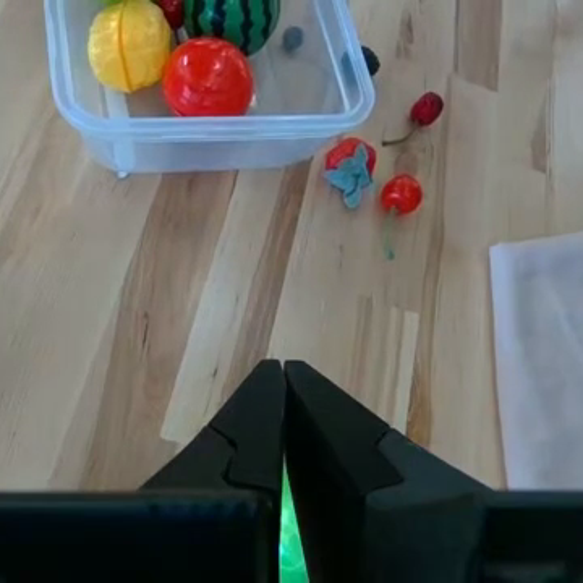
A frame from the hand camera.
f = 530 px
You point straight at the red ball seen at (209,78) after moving three centimetres left and seven centimetres up.
